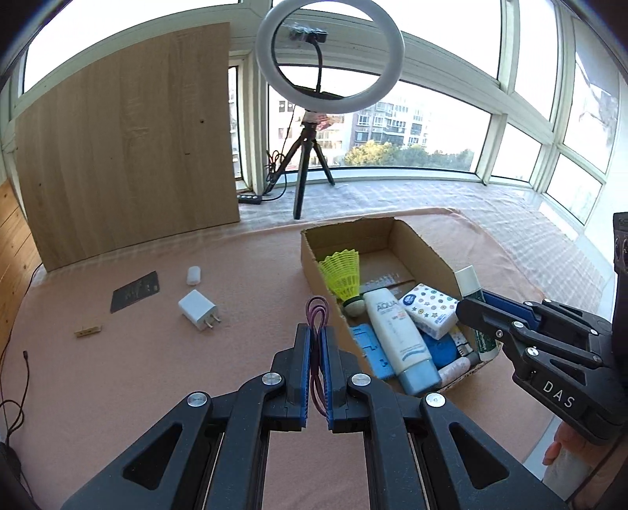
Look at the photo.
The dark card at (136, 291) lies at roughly 350 mm from the camera.
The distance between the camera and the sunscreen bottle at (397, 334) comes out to 275 mm.
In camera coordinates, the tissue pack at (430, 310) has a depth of 296 mm.
